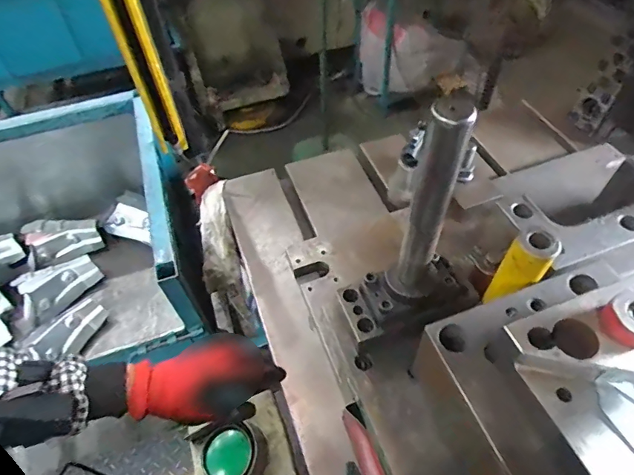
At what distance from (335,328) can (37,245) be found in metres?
1.099

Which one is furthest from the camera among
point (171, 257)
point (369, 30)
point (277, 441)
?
point (369, 30)

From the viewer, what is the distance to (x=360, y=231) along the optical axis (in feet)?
2.422

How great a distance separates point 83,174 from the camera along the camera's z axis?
1.220 m

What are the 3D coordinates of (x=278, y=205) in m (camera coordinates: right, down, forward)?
(-0.071, -0.059, 0.786)

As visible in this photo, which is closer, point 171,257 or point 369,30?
point 171,257

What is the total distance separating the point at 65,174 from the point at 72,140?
12.1 centimetres

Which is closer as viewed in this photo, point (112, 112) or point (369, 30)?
point (112, 112)

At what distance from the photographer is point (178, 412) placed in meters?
0.441

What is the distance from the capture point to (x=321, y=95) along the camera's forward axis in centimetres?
272.1

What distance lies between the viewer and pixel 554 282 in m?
0.421

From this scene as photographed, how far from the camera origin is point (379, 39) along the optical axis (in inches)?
104.13

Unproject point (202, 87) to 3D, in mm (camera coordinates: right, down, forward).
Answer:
(-741, -966, 2732)

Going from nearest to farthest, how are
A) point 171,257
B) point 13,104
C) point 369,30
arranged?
point 171,257 → point 13,104 → point 369,30

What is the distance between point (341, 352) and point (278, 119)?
99.79 inches

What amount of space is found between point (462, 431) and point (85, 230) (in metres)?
1.199

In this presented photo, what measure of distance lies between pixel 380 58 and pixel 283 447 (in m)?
2.503

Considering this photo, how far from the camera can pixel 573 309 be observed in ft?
1.140

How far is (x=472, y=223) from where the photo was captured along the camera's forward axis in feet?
2.409

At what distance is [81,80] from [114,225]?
1.158 metres

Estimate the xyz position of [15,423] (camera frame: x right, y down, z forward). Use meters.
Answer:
(-0.251, 0.155, 0.352)

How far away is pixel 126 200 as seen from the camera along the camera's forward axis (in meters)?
1.327

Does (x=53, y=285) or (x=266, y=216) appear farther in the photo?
(x=53, y=285)
